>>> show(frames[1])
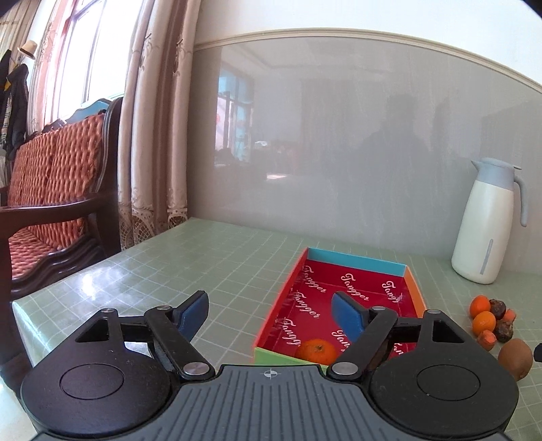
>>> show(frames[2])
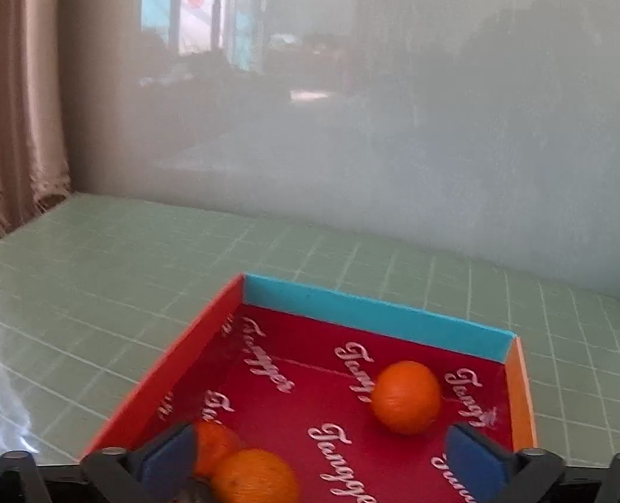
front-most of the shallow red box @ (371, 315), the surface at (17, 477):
surface at (17, 477)
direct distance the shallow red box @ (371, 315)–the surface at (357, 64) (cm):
29.1
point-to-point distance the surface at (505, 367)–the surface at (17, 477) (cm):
23.4
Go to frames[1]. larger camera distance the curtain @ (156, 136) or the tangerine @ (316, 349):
curtain
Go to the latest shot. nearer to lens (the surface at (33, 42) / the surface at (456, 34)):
surface at (456, 34)
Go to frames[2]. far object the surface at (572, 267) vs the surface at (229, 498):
surface at (572, 267)
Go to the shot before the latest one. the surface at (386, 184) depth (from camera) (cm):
54.7
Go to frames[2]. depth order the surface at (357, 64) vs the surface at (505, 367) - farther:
surface at (357, 64)
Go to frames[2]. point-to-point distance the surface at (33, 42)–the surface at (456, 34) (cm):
50.8
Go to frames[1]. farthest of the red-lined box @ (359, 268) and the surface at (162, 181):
surface at (162, 181)
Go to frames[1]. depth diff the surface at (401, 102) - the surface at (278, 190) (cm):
-16.4
